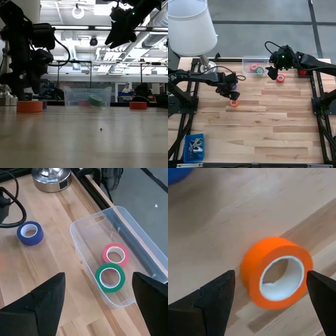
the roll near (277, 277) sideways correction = right: 1 cm
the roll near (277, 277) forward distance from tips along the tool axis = 4 cm
